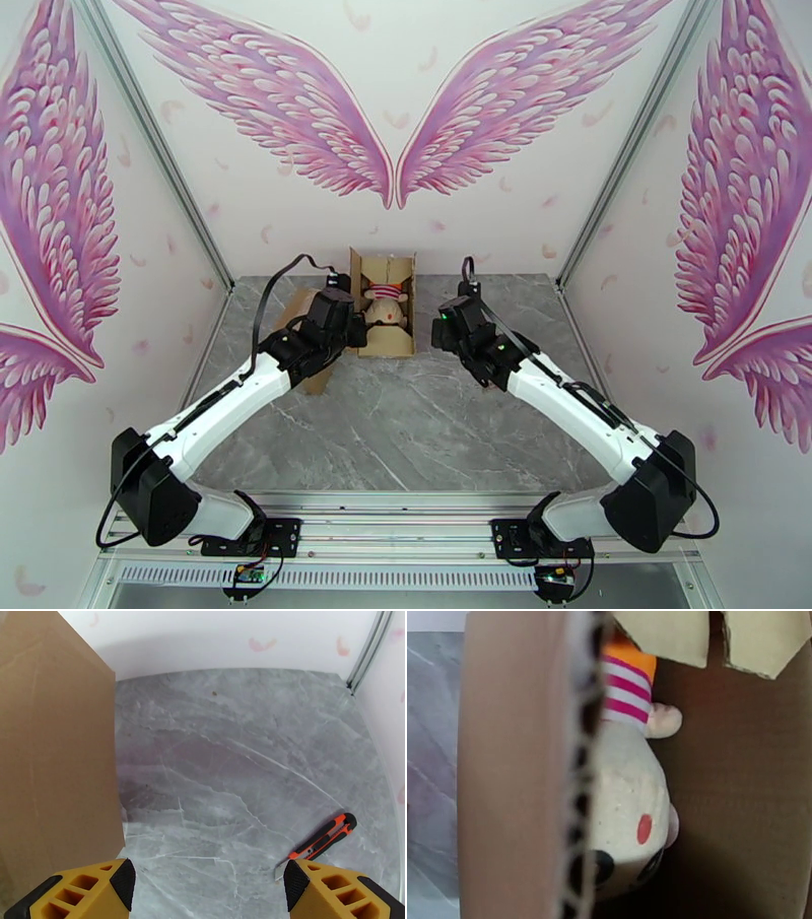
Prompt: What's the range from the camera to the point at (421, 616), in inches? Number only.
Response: 16.8

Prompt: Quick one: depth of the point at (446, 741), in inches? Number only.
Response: 15.1

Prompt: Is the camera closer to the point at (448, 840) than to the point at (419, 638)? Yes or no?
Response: Yes.

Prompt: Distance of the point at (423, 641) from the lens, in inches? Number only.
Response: 17.3

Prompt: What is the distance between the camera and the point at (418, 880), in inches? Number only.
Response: 11.9

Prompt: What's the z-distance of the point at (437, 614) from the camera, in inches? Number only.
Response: 17.0

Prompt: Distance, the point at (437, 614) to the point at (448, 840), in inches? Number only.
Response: 11.4

